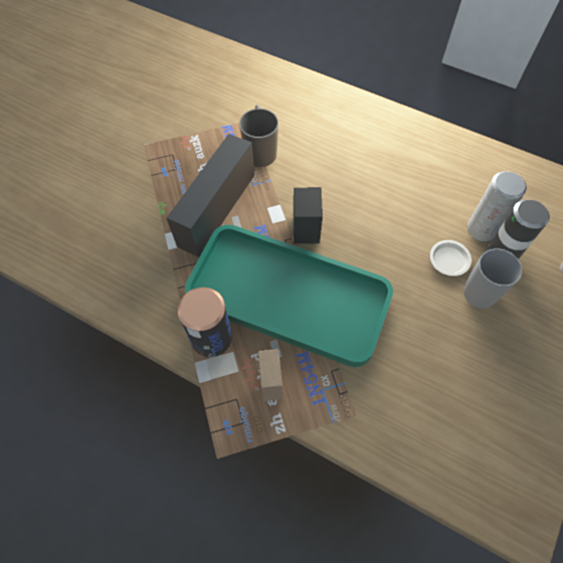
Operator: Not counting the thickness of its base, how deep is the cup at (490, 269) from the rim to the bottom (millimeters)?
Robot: 85
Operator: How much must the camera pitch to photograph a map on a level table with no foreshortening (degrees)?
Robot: 27
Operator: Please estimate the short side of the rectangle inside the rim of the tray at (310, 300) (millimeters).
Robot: 141
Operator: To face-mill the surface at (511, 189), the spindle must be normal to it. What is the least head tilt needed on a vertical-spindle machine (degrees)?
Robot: 1
